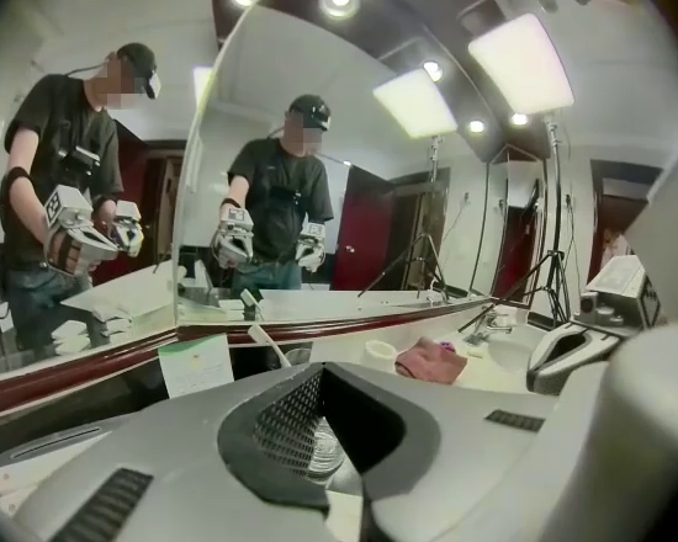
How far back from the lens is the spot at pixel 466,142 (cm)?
The spot at pixel 466,142 sits about 108.2 centimetres away.
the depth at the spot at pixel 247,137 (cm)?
Its depth is about 130.5 centimetres.
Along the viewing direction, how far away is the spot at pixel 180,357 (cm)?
Depth: 16.8 centimetres.
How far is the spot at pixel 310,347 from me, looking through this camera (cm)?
Somewhere near 34.6 centimetres.
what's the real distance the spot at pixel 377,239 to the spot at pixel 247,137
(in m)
About 1.712 metres apart.
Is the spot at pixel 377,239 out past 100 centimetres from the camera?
yes
